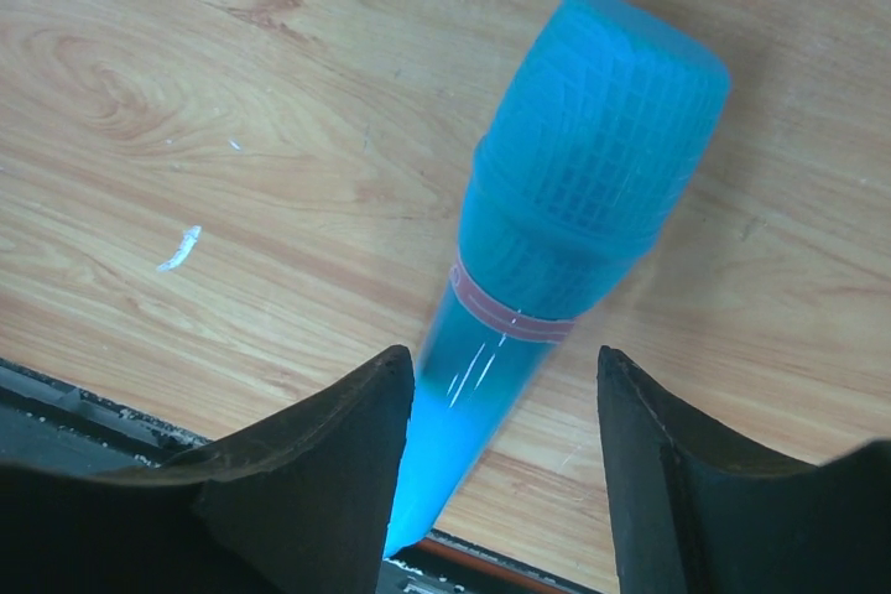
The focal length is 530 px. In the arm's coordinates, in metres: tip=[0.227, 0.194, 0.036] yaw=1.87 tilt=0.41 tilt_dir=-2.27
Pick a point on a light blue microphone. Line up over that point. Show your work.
Light blue microphone: pixel (557, 235)
Where the gripper would land: (498, 358)
Gap right in the image ≈ 0.020 m
Gap up in the image ≈ 0.046 m
Image right, in the arm's axes = (cos(yaw), sin(yaw)) = (cos(1.87), sin(1.87)) = (-0.295, 0.956)
Image up, in the arm's axes = (-sin(yaw), cos(yaw)) = (-0.956, -0.295)
Move = gap right · image right + gap up · image up = 0.020 · (-0.295, 0.956) + 0.046 · (-0.956, -0.295) = (-0.050, 0.006) m
Goal = tip + move = (0.227, 0.194) + (-0.050, 0.006) = (0.177, 0.200) m
Length of the move = √((-0.050)² + 0.006²) = 0.050 m
Lined up already (within 0.02 m)? 0.050 ≥ 0.02, so no
